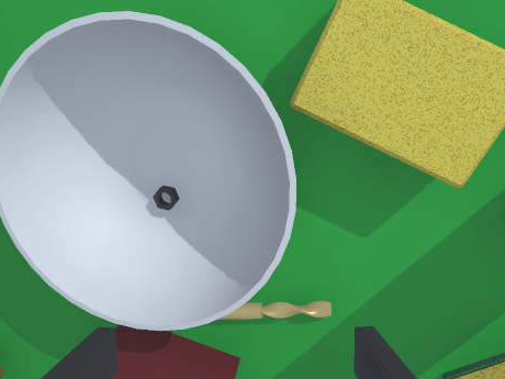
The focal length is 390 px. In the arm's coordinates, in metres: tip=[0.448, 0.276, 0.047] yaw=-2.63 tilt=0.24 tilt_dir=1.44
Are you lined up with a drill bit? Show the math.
Drill bit: at (279, 310)
Spot straight below the gripper: (254, 287)
Error right in the picture ≈ 0.008 m
Error up in the picture ≈ -0.045 m
Picture right, in the arm's axes = (cos(yaw), sin(yaw)) = (cos(-2.63), sin(-2.63)) = (-0.872, -0.490)
Picture up, in the arm's axes = (-sin(yaw), cos(yaw)) = (0.490, -0.872)
Move = error right × picture right + error up × picture up = 0.008 × (-0.872, -0.490) + (-0.045) × (0.490, -0.872) = (-0.029, 0.035) m
New position = tip + move = (0.448, 0.276) + (-0.029, 0.035) = (0.419, 0.311) m
Length of the move = √((-0.029)² + 0.035²) = 0.045 m
Lined up (within 0.02 m)? 0.045 ≥ 0.02, so no
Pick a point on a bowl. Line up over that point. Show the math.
Bowl: at (126, 142)
Spot straight below the gripper: (254, 287)
Error right in the picture ≈ -0.084 m
Error up in the picture ≈ 0.062 m
Picture right, in the arm's axes = (cos(yaw), sin(yaw)) = (cos(-2.63), sin(-2.63)) = (-0.872, -0.490)
Picture up, in the arm's axes = (-sin(yaw), cos(yaw)) = (0.490, -0.872)
Move = error right × picture right + error up × picture up = -0.084 × (-0.872, -0.490) + 0.062 × (0.490, -0.872) = (0.104, -0.013) m
New position = tip + move = (0.448, 0.276) + (0.104, -0.013) = (0.552, 0.263) m
Length of the move = √(0.104² + (-0.013)²) = 0.105 m
Already lined up (within 0.02 m)? 0.105 ≥ 0.02, so no
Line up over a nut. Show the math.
Nut: at (160, 200)
Spot straight below the gripper: (254, 287)
Error right in the picture ≈ -0.065 m
Error up in the picture ≈ 0.027 m
Picture right, in the arm's axes = (cos(yaw), sin(yaw)) = (cos(-2.63), sin(-2.63)) = (-0.872, -0.490)
Picture up, in the arm's axes = (-sin(yaw), cos(yaw)) = (0.490, -0.872)
Move = error right × picture right + error up × picture up = -0.065 × (-0.872, -0.490) + 0.027 × (0.490, -0.872) = (0.070, 0.008) m
New position = tip + move = (0.448, 0.276) + (0.070, 0.008) = (0.518, 0.284) m
Length of the move = √(0.070² + 0.008²) = 0.070 m
Already lined up (within 0.02 m)? 0.070 ≥ 0.02, so no
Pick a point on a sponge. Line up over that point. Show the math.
Sponge: at (412, 86)
Spot straight below the gripper: (254, 287)
Error right in the picture ≈ 0.070 m
Error up in the picture ≈ 0.092 m
Picture right, in the arm's axes = (cos(yaw), sin(yaw)) = (cos(-2.63), sin(-2.63)) = (-0.872, -0.490)
Picture up, in the arm's axes = (-sin(yaw), cos(yaw)) = (0.490, -0.872)
Move = error right × picture right + error up × picture up = 0.070 × (-0.872, -0.490) + 0.092 × (0.490, -0.872) = (-0.016, -0.115) m
New position = tip + move = (0.448, 0.276) + (-0.016, -0.115) = (0.432, 0.161) m
Length of the move = √((-0.016)² + (-0.115)²) = 0.116 m
Already lined up (within 0.02 m)? 0.116 ≥ 0.02, so no
